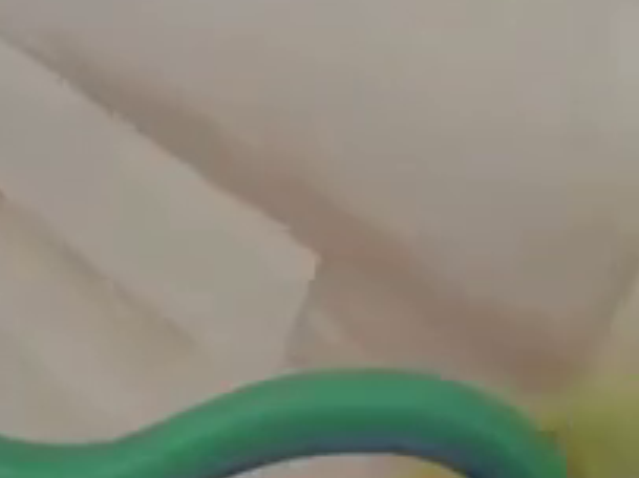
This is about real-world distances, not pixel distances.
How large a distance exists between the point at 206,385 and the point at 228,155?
68 millimetres

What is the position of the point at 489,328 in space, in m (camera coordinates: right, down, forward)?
(0.042, 0.022, 0.247)

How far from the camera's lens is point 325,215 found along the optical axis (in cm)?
27.5

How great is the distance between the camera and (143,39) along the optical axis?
0.309 m

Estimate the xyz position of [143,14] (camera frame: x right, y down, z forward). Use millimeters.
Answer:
(-48, -63, 308)

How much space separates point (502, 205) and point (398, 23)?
5.2 cm

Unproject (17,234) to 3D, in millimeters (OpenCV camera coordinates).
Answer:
(-97, 0, 354)

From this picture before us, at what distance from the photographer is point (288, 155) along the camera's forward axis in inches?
11.03

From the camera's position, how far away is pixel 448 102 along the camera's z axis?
9.78 inches

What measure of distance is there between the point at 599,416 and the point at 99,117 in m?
0.178

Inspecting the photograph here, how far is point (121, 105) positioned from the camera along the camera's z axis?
0.317 m

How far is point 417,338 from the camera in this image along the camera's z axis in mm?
260

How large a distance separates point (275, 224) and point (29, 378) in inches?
4.90

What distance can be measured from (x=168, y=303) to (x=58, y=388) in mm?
63

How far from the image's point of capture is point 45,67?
336 millimetres

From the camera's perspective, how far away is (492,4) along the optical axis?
0.239 meters

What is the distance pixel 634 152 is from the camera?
0.221 metres
